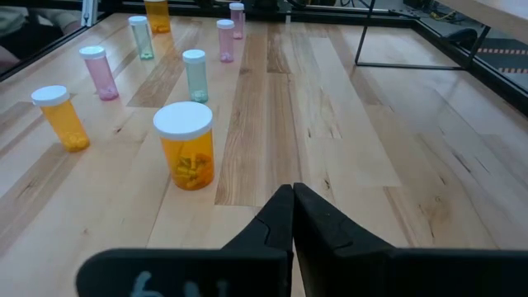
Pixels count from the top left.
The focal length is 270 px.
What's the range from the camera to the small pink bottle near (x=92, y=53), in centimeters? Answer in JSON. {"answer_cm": 30.3}
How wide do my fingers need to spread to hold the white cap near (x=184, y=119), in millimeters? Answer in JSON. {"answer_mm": 44}
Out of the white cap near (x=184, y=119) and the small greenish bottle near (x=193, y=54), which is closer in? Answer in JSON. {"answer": "white cap"}
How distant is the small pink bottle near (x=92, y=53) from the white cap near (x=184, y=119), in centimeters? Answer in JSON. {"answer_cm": 18.9}
